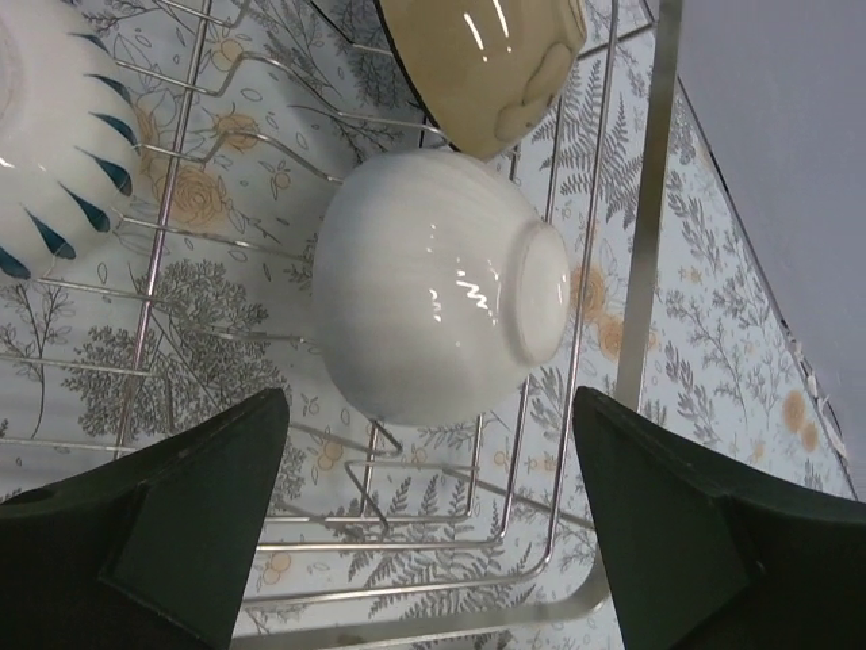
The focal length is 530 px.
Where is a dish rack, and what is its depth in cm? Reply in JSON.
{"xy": [383, 452], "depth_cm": 28.9}
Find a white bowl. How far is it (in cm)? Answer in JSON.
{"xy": [440, 271], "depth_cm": 17.7}
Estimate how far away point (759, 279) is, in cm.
47.5
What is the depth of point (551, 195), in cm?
33.8
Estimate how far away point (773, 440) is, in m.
0.48
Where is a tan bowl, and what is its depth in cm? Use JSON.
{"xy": [485, 64], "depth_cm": 19.5}
